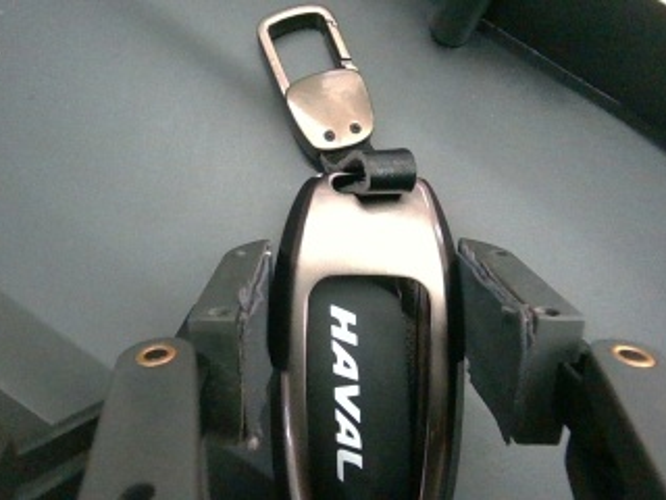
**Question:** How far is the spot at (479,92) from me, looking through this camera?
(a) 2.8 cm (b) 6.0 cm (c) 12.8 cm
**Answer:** c

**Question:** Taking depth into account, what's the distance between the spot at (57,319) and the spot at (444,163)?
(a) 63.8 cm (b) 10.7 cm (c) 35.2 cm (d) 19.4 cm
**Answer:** b

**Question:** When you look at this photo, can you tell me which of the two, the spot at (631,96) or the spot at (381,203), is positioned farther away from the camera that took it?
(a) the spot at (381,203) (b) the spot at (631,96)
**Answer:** b

